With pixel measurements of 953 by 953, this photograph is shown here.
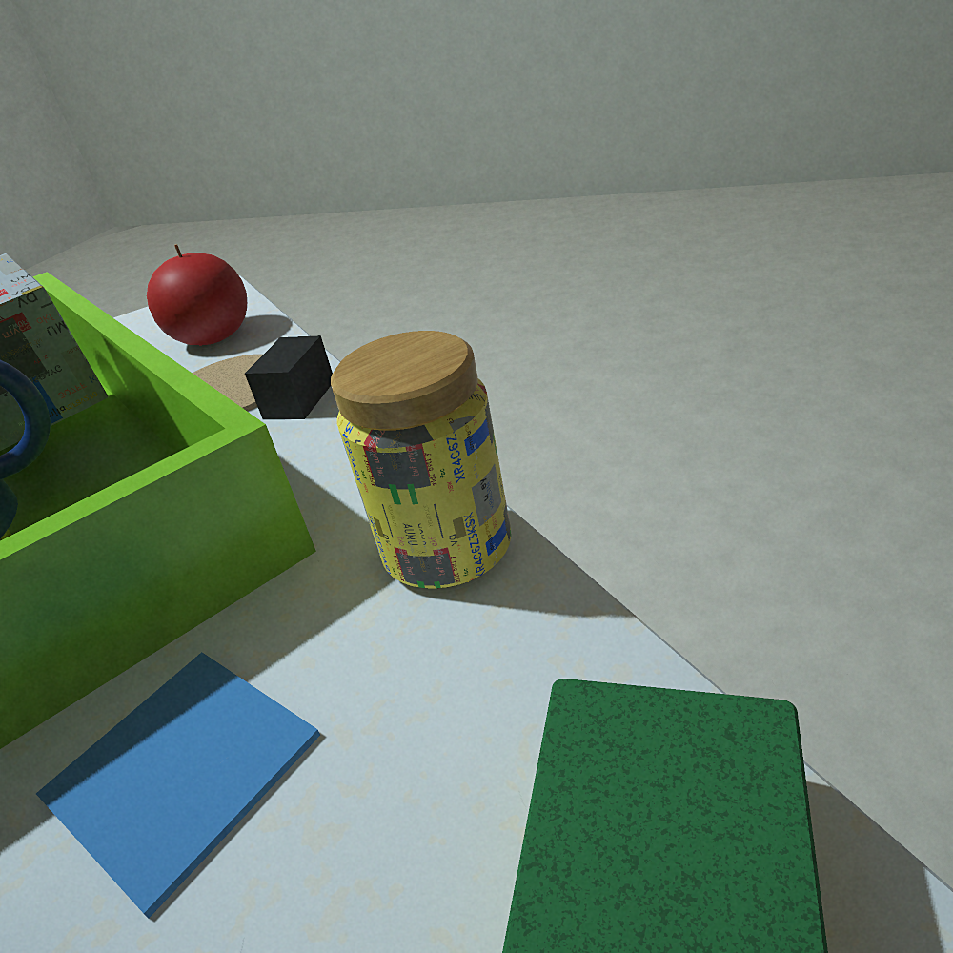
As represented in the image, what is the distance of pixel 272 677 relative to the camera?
29.1cm

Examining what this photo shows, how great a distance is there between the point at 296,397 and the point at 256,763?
9.99 inches

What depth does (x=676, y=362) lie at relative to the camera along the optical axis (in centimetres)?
191.6

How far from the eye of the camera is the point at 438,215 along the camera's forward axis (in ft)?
11.228

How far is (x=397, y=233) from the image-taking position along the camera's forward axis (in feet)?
10.838

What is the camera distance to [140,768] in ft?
0.855

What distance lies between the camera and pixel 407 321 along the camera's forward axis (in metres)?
2.441

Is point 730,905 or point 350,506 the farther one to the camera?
point 350,506

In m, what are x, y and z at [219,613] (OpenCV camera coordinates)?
(-0.118, 0.063, 0.326)

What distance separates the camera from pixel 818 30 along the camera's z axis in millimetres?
2635

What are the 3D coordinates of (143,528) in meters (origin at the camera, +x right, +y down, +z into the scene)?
(-0.136, 0.021, 0.289)

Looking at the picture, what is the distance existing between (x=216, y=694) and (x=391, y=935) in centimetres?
12.0

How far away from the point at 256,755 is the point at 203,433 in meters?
0.165

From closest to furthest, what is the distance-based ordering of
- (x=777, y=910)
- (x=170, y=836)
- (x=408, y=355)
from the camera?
(x=777, y=910), (x=170, y=836), (x=408, y=355)

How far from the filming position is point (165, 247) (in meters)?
3.783

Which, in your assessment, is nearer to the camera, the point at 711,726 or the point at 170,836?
the point at 711,726

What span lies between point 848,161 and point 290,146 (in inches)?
103.22
